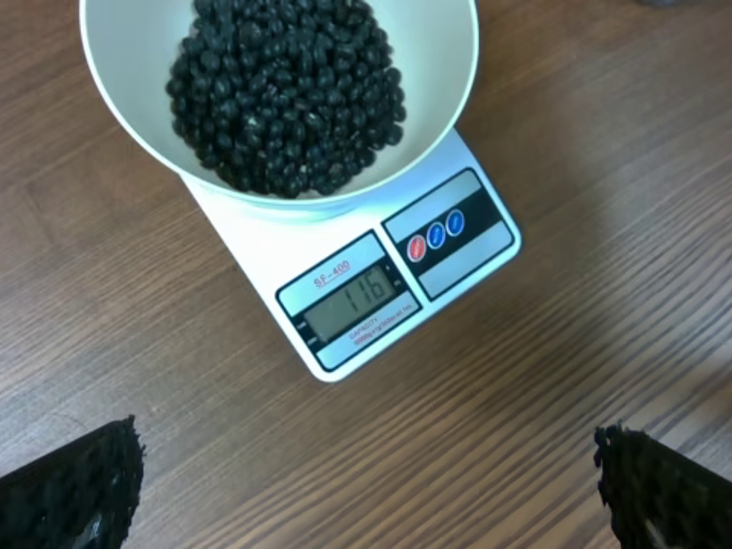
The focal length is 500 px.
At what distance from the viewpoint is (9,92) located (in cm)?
29.3

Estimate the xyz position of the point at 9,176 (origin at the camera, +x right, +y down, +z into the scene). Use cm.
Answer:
(-20.3, -5.6, 28.7)

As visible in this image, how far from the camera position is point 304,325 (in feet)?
0.912

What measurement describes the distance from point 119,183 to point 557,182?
276 millimetres

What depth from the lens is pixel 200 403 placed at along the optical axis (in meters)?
0.285

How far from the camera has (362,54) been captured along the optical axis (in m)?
0.273

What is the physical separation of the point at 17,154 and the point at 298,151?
16.8 centimetres

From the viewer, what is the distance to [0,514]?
2.47 inches

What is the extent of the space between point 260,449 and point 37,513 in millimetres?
227

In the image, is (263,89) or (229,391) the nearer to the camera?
(263,89)

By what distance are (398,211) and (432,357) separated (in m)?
0.092

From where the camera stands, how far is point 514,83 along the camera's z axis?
334 mm

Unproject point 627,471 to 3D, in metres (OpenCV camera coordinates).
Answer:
(0.049, 0.037, 0.090)

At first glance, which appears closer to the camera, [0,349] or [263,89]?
[263,89]

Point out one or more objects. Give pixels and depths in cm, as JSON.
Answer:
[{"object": "scale", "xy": [487, 246], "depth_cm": 29.9}, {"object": "bowl", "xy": [430, 141], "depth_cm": 22.0}, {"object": "display", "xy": [353, 290], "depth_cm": 28.5}]

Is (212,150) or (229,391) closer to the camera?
(212,150)

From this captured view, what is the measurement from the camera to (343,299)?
28.3cm

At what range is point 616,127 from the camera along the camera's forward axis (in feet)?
1.115
